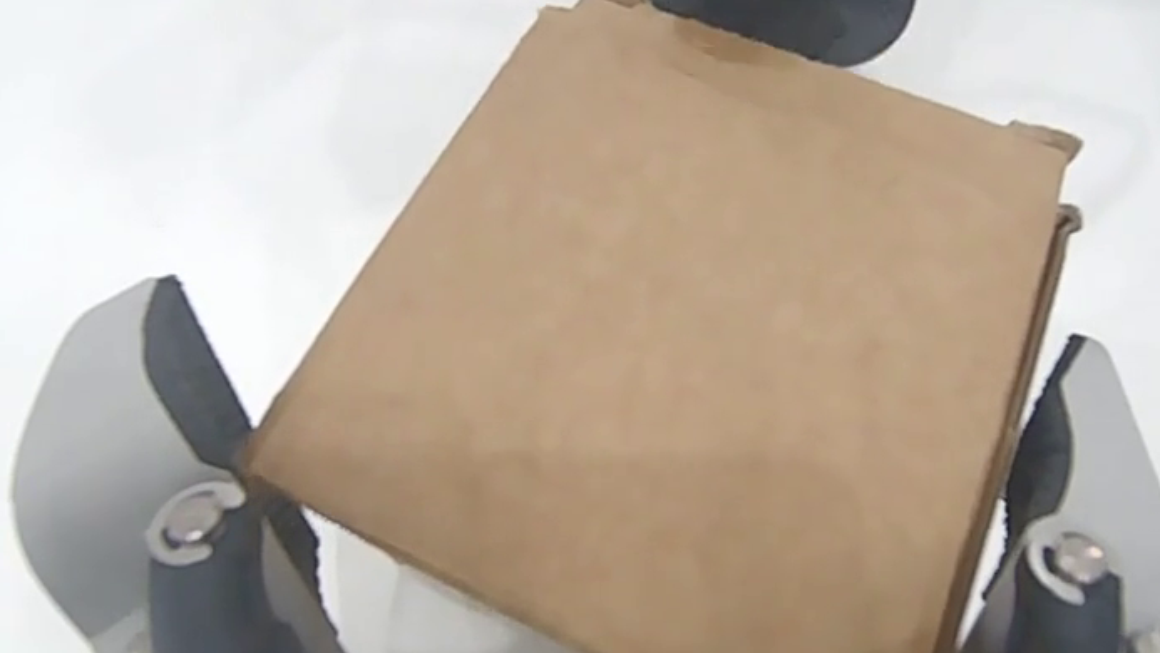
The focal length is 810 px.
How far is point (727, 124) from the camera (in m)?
0.11
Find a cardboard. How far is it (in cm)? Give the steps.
Position in the image: (682, 370)
Edge pixels: (377, 251), (1003, 470)
Span in the image = sqrt((1003 - 377)^2 + (470 - 251)^2) = 663 px
Actual span ≈ 8.2 cm
Distance from the camera = focal length * actual span / span in the image = 810 * 8.2 / 663 = 10.0 cm
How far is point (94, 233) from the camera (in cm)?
19.3
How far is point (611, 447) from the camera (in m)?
0.09
